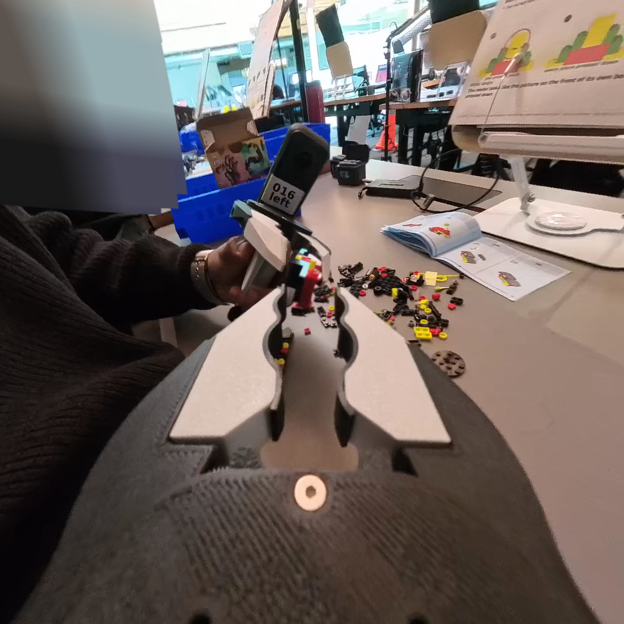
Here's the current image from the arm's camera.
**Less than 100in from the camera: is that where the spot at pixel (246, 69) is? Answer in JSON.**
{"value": false}

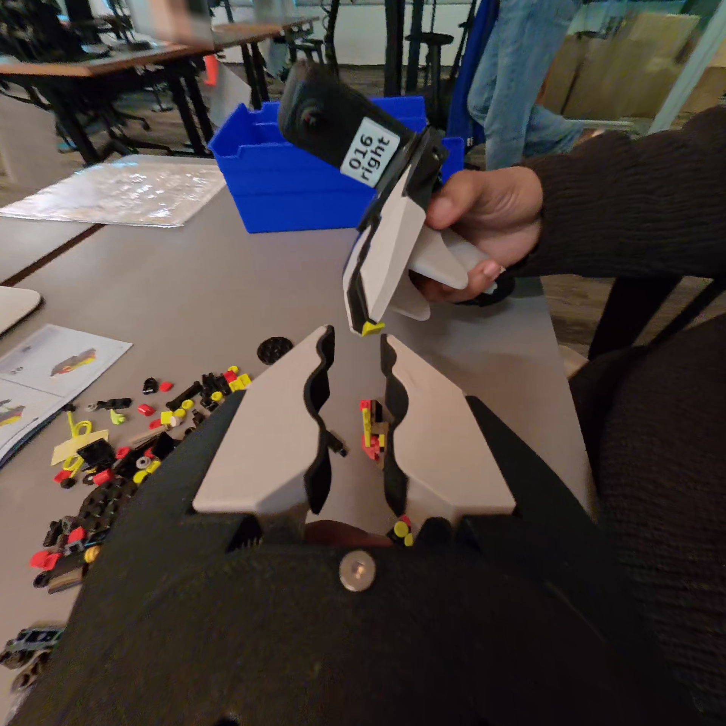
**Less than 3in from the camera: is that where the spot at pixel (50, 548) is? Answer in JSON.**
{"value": false}

